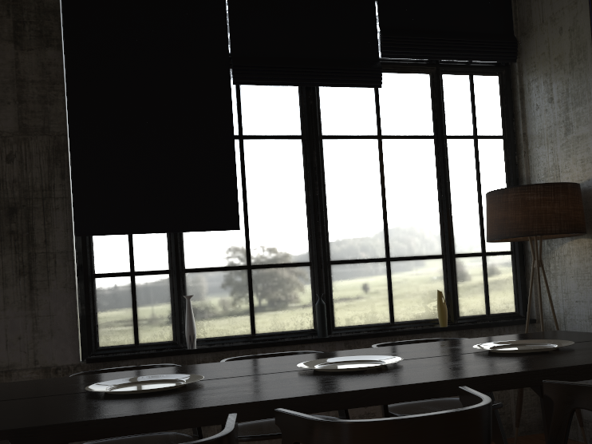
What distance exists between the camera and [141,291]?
536cm

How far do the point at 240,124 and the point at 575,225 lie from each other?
268cm

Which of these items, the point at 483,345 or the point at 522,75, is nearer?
the point at 483,345

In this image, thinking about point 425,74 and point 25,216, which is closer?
point 25,216

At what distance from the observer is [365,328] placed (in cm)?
579

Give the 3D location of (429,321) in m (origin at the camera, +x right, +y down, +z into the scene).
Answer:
(1.14, 0.84, 5.95)

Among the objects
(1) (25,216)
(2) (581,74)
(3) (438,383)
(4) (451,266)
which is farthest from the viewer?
(4) (451,266)

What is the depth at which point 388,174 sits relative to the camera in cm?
600

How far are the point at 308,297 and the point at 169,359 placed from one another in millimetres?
1210

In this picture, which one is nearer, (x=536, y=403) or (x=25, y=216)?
(x=25, y=216)

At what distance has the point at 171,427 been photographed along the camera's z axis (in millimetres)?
2488

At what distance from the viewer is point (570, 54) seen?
569 cm

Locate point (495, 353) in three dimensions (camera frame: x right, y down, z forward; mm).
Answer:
(1038, 683, 3621)

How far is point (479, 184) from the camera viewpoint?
622cm

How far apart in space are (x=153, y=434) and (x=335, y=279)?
6.82 ft

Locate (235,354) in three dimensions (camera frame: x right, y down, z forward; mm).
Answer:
(-463, 1015, 5398)

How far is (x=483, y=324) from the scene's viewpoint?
5.93 meters

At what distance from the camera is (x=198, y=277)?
549 centimetres

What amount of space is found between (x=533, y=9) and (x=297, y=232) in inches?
111

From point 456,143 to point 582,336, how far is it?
8.05 ft

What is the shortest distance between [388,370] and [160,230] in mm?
2658

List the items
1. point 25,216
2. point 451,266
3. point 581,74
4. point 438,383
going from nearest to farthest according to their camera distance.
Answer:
point 438,383 → point 25,216 → point 581,74 → point 451,266

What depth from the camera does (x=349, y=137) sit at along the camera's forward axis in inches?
234
